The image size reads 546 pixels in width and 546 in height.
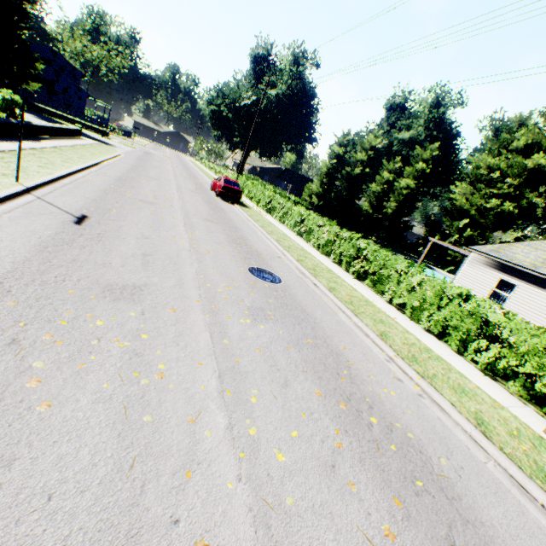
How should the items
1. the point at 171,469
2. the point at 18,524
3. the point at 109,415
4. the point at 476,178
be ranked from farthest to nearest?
1. the point at 476,178
2. the point at 109,415
3. the point at 171,469
4. the point at 18,524

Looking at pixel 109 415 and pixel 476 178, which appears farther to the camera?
pixel 476 178

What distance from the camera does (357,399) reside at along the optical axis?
4516 millimetres

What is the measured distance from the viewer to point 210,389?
3.56 meters

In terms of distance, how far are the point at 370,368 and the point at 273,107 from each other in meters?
47.8

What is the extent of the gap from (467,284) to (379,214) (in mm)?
27906

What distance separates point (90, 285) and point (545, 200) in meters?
47.9

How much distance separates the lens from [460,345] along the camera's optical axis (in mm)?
8523

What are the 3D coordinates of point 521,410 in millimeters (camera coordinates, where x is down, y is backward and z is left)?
(3148, -6238, -5683)

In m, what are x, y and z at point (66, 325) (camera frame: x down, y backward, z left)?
(0.70, -3.65, 2.77)

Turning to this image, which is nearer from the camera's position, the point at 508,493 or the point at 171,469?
the point at 171,469

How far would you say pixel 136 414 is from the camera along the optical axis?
288 cm

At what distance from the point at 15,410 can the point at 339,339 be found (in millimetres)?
5537

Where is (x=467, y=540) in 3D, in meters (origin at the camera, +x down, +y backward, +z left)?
(2.91, -2.97, -2.12)

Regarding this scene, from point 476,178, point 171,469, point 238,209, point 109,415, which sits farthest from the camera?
point 476,178

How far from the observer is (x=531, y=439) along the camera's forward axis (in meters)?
5.21

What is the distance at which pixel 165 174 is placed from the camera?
22844 millimetres

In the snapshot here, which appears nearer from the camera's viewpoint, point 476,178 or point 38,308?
point 38,308

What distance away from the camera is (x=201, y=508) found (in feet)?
7.64

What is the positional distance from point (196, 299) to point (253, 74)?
5052cm

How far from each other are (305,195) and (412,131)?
22342 millimetres

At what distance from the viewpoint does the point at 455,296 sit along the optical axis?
28.1 ft

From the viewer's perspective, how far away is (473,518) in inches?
128
